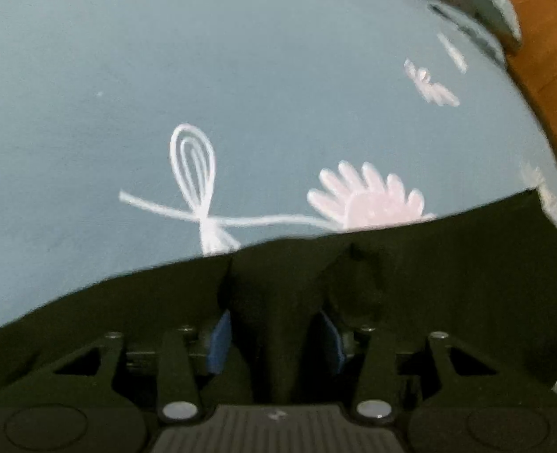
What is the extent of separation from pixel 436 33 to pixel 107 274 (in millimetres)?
796

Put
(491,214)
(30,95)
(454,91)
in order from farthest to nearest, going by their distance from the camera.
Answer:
(454,91) → (491,214) → (30,95)

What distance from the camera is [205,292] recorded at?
14.5 centimetres

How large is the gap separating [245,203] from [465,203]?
0.849 ft

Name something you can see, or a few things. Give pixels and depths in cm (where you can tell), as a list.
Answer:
- black garment [458, 290]
- blue floral bedsheet [236, 68]: 23.9 cm

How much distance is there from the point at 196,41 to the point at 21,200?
0.600 feet

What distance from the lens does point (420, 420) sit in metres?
0.054

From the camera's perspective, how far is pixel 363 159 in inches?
10.35

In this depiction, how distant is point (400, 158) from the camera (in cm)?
29.0

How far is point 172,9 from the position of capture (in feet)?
0.790

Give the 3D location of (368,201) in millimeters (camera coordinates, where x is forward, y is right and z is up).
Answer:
(245, 69, 20)

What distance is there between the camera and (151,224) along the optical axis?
0.528 feet

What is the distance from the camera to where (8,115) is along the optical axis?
14.2 cm

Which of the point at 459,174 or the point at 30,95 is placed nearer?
the point at 30,95

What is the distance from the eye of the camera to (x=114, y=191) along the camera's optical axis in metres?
0.158

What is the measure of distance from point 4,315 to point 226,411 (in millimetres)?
127

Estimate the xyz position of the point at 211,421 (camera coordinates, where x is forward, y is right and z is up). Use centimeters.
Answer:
(5.7, -1.3, -3.9)

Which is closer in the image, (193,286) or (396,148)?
(193,286)
